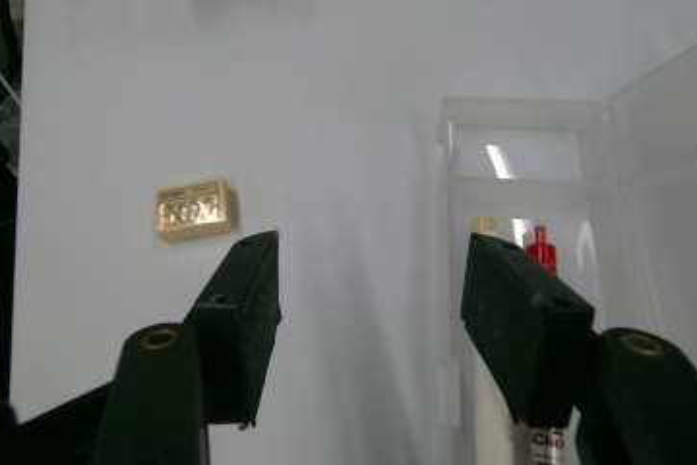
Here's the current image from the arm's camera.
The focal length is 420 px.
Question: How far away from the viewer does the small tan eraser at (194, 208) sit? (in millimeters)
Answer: Approximately 188 millimeters

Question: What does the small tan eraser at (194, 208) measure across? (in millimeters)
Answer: Approximately 24 millimeters

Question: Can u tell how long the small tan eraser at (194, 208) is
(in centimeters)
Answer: Approximately 3.5 centimeters

